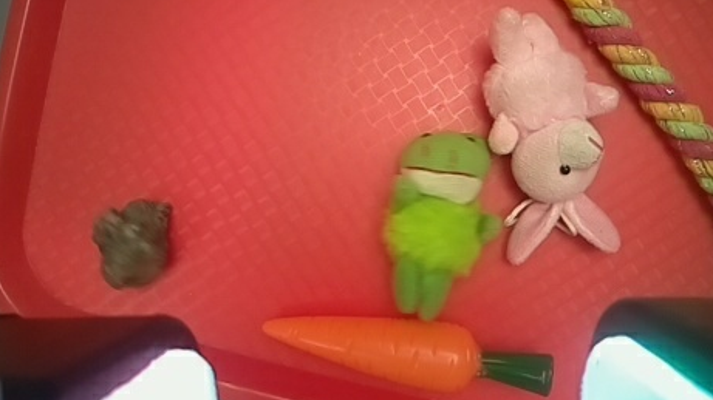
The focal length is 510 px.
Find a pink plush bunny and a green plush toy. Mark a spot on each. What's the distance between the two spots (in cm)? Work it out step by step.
Pink plush bunny: pixel (542, 98), depth ≈ 21.0 cm
Green plush toy: pixel (438, 229), depth ≈ 20.7 cm
Difference in the image plane ≈ 6.9 cm
Depth difference = 21.0 - 20.7 = 0.3 cm
Distance = √(difference in the image plane² + depth difference²) = √(6.9² + 0.3²) = 6.9 cm
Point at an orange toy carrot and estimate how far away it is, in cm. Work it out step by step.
Location: (435, 355)
Opposite edges: (264, 331), (552, 372)
Size in the image = √((552 - 264)² + (372 - 331)²) = 291 px
Physical size ≈ 12.7 cm
Distance = focal length × physical size / size in the image = 510 × 12.7 / 291 = 22.3 cm
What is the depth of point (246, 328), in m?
0.24
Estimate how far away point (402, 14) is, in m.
0.23
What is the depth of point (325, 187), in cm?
23.8
